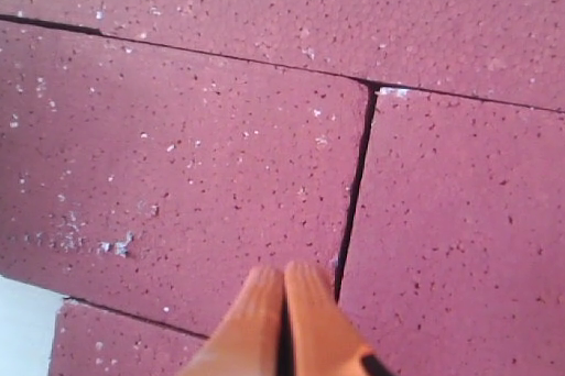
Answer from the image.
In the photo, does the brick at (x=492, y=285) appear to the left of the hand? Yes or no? no
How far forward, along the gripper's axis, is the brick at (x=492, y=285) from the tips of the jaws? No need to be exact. around 74 mm
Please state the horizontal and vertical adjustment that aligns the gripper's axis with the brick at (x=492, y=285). right by 79 mm; down by 44 mm
